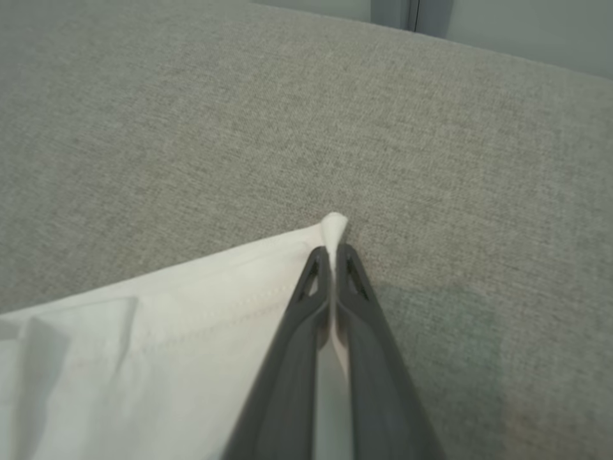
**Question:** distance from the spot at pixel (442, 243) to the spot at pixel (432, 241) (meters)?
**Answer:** 0.003 m

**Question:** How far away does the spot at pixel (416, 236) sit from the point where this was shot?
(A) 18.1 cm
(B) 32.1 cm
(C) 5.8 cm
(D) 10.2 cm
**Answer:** D

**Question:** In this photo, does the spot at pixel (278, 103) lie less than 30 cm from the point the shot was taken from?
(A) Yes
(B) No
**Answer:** A

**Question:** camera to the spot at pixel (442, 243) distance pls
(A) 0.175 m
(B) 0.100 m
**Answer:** B

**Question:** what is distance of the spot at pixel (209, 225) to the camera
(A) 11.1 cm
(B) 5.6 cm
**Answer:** A

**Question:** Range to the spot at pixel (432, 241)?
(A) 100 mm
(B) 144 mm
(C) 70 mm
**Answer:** A

